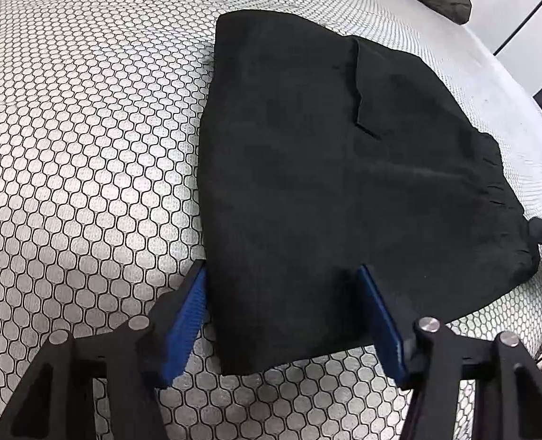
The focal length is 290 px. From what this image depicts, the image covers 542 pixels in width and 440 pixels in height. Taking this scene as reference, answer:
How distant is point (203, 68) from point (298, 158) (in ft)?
0.383

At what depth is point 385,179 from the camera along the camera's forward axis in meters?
0.196

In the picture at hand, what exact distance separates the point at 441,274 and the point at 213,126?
0.187 m

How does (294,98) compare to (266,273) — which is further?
(294,98)

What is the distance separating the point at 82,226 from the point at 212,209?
0.074 metres

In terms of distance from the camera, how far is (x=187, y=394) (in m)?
0.122

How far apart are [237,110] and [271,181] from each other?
5.2 cm

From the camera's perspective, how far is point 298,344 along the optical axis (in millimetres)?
129

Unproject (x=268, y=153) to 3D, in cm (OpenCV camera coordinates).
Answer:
(-0.1, -3.9, 16.9)

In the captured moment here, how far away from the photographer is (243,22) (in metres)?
0.199

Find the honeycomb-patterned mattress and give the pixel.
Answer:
[55, 130]

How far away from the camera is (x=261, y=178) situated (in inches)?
6.33

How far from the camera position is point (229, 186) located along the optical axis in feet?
0.496

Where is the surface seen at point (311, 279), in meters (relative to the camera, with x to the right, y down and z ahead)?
(0.020, 0.030, 0.146)

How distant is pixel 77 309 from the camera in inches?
4.63

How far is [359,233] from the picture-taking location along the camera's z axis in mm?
172

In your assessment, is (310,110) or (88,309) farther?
(310,110)
